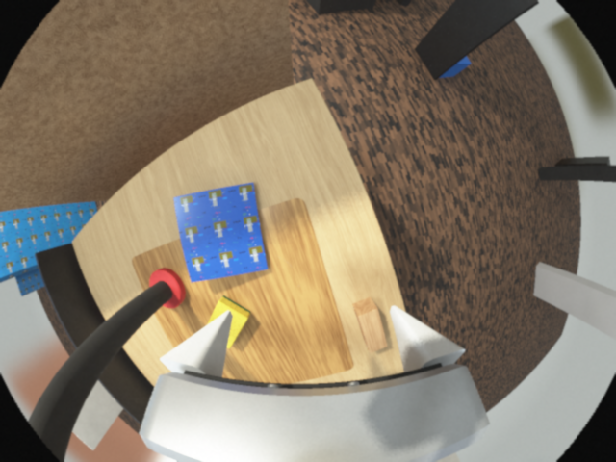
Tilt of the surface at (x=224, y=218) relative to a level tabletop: 13°
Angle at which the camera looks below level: 81°
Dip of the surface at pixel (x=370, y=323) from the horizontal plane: 0°
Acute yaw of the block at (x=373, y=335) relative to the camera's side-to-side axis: 70°
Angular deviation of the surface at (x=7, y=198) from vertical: 0°
